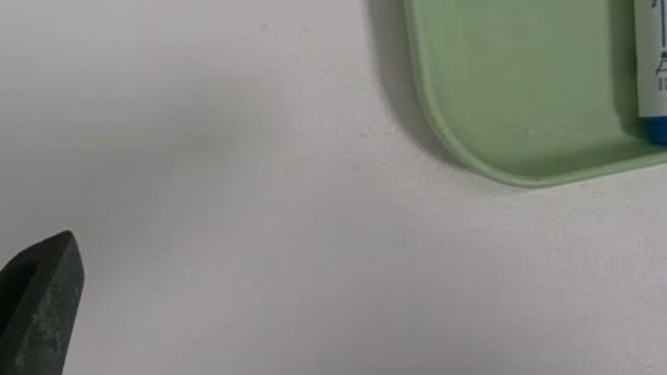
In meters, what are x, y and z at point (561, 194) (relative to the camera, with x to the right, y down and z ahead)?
(0.067, 0.003, 0.238)

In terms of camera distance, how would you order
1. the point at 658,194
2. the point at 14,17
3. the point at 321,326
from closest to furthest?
the point at 14,17, the point at 321,326, the point at 658,194

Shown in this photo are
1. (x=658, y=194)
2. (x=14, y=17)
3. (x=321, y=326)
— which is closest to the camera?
(x=14, y=17)

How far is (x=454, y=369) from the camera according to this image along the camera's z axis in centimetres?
23.4

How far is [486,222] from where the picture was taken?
9.18 inches

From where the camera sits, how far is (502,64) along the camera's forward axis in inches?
8.98

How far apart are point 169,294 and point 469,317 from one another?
8.8 cm

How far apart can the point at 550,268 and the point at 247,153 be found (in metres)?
0.097

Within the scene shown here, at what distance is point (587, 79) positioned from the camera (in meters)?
0.234

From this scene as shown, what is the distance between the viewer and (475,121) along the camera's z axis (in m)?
0.227

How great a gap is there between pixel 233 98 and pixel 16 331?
0.419 feet

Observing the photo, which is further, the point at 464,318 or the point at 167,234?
the point at 464,318

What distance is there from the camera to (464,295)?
23.3cm

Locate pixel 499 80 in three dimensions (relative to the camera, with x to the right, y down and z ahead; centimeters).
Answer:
(4.6, -2.9, 22.8)

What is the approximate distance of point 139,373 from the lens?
0.703 ft

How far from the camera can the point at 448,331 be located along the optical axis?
0.233 m

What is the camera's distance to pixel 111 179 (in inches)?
8.26

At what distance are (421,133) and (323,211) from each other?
35 millimetres

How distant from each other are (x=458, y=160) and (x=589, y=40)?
0.166 ft

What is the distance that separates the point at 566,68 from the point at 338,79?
6.6 cm

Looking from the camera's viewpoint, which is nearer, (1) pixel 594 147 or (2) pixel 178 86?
(2) pixel 178 86

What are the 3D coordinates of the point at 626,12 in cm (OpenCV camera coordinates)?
(8.3, -4.9, 23.5)

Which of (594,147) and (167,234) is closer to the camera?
(167,234)
